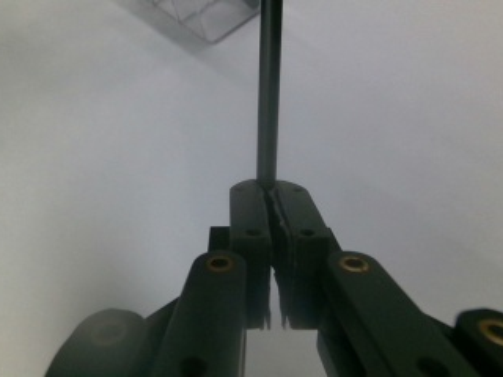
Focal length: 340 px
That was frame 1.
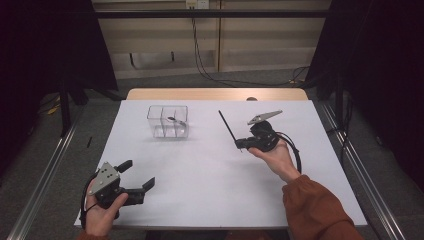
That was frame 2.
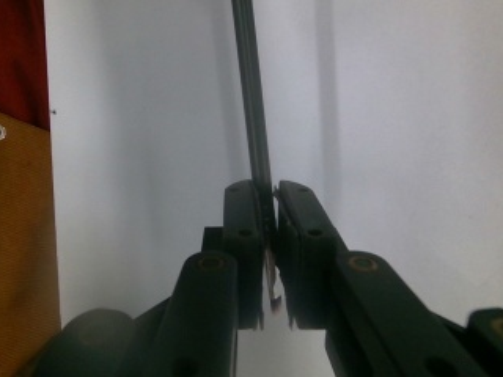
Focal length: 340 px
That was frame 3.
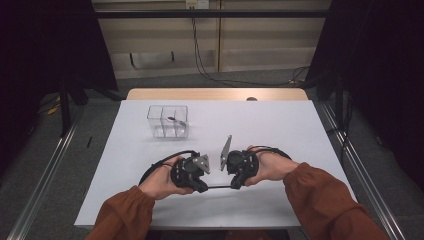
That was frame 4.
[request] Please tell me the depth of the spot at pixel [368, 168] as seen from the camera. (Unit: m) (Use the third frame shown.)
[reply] 0.144 m
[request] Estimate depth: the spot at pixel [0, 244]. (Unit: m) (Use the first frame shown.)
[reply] 0.206 m
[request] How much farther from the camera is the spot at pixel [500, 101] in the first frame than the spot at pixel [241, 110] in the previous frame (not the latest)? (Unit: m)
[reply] 0.063 m
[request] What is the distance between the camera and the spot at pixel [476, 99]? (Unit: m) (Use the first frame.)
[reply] 0.211 m
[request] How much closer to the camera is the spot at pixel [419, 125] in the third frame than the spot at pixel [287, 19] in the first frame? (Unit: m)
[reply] 0.127 m
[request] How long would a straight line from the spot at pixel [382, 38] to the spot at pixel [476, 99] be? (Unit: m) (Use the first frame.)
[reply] 0.076 m
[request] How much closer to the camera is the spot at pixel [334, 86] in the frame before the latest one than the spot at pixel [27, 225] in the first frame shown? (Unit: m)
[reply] 0.068 m
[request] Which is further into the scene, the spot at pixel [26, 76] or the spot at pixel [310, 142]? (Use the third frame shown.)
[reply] the spot at pixel [26, 76]
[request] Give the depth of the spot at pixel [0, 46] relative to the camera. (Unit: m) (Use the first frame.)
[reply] 0.304 m
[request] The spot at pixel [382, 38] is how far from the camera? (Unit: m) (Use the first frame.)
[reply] 0.245 m
